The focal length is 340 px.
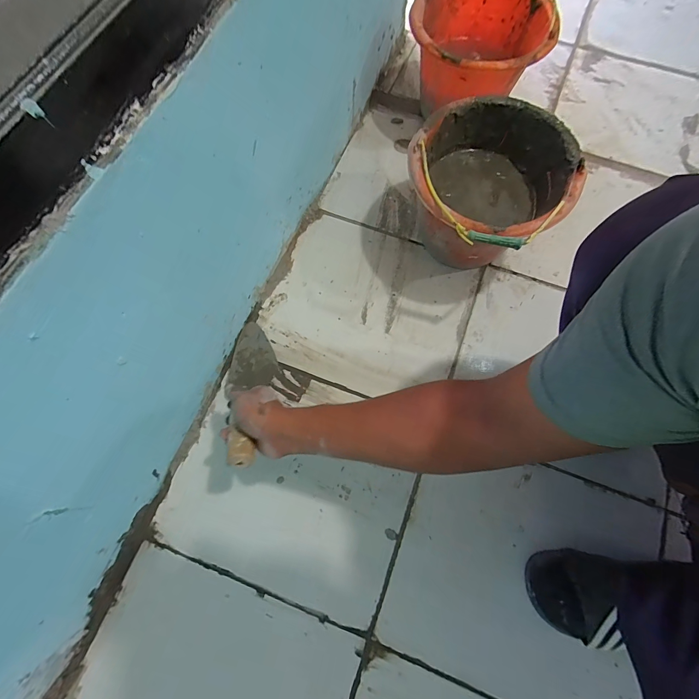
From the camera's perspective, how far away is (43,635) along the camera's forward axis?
449 millimetres

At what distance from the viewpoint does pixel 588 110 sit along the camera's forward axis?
33.91 inches

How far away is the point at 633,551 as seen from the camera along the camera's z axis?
1.811 feet

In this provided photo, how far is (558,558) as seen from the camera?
533 millimetres

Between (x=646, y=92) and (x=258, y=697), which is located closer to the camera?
(x=258, y=697)

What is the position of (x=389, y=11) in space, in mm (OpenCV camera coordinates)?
(90, -768, 780)

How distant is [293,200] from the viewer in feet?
2.26

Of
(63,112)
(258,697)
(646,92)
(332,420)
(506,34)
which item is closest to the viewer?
(63,112)

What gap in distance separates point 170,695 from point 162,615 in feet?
0.34

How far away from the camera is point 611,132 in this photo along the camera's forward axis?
2.731ft

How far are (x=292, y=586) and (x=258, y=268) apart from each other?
1.810 ft

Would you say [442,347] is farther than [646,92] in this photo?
No

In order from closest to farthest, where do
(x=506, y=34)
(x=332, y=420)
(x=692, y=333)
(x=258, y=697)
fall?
(x=692, y=333) < (x=332, y=420) < (x=258, y=697) < (x=506, y=34)

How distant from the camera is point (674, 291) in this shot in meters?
0.19

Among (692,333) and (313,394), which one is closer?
(692,333)

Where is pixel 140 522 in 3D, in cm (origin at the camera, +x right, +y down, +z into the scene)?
(-35.4, 29.3, 57.9)

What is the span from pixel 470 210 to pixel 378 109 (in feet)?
1.42

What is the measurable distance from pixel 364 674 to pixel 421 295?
25.17 inches

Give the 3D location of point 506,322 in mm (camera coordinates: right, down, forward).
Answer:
(310, -52, 678)

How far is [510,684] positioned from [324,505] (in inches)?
14.65

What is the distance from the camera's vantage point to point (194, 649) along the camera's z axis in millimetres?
525

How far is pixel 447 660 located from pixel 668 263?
0.61 m

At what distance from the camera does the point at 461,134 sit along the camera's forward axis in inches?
25.96
